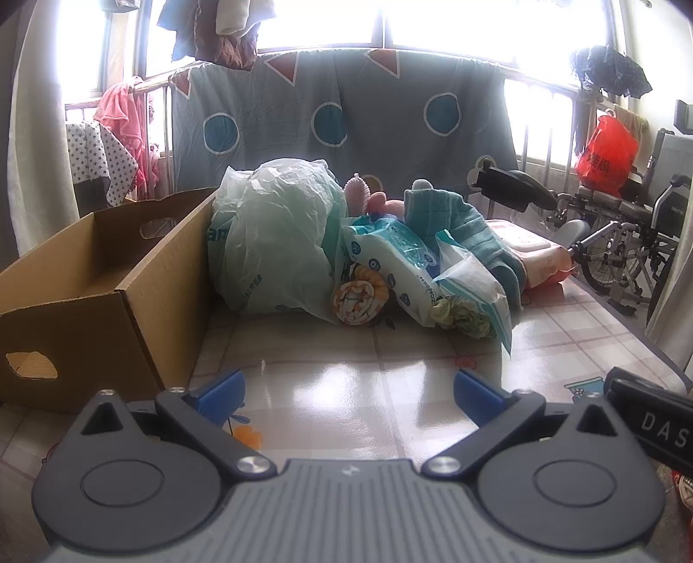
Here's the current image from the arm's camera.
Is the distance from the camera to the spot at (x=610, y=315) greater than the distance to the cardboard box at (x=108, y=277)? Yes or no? No.
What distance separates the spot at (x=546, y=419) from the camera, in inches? 3.0 in.
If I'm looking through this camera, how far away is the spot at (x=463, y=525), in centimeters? 4.4 cm.
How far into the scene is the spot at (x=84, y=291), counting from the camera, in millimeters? 420 mm.
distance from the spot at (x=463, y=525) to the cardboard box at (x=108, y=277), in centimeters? 60.3 cm.
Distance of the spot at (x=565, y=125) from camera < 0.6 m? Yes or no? No.
